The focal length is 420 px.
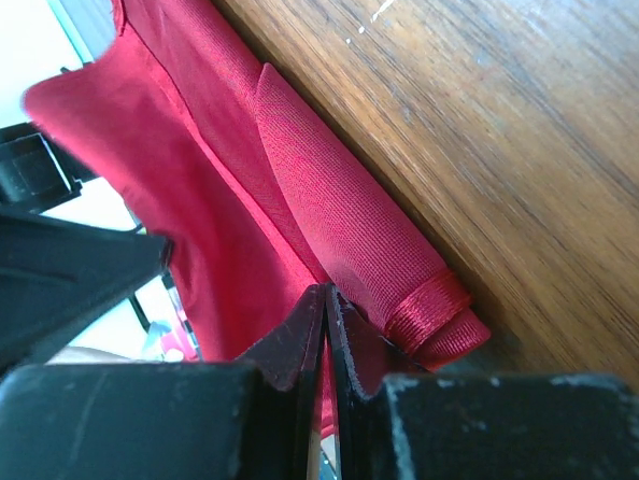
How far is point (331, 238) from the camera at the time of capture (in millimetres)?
102

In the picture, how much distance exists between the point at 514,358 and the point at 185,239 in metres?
0.134

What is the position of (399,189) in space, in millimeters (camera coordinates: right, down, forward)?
(18, -11, 95)

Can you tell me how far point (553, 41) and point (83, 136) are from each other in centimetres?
20.3

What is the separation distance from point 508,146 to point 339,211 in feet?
0.138

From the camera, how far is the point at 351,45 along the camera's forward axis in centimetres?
8.8

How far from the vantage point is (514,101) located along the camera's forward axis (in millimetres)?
61

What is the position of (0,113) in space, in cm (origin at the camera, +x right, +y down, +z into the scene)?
(-52.8, -20.9, 70.8)

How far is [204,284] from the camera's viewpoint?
6.86 inches

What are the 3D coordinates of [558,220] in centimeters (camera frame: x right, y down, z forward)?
(3.7, -0.3, 6.4)

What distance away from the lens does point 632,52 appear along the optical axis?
0.046m

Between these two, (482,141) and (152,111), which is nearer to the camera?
(482,141)

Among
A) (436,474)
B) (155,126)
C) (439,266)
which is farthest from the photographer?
(155,126)

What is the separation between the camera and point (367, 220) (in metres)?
0.095

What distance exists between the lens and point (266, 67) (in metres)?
0.117

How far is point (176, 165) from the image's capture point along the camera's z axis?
19.3cm

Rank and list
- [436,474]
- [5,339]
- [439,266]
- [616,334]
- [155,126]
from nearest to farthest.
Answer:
[436,474] < [616,334] < [439,266] < [5,339] < [155,126]

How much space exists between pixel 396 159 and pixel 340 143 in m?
0.019

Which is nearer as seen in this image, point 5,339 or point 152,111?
point 5,339

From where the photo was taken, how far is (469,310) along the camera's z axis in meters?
0.088

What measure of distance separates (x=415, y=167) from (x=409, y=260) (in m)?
0.020

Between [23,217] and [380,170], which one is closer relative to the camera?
[380,170]

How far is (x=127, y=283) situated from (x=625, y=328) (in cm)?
15.8
